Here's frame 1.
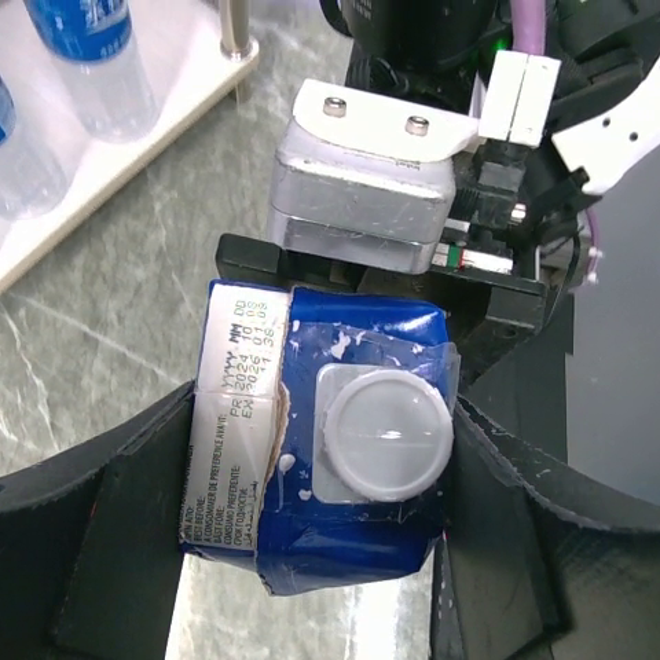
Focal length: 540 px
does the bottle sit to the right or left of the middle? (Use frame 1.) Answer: left
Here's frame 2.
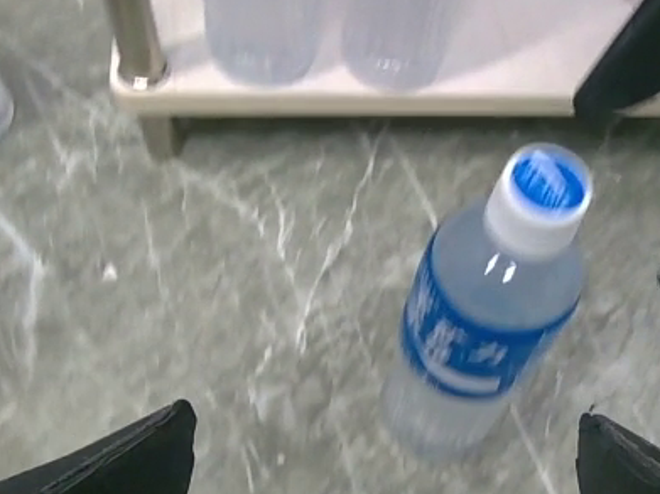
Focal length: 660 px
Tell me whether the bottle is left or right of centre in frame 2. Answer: right
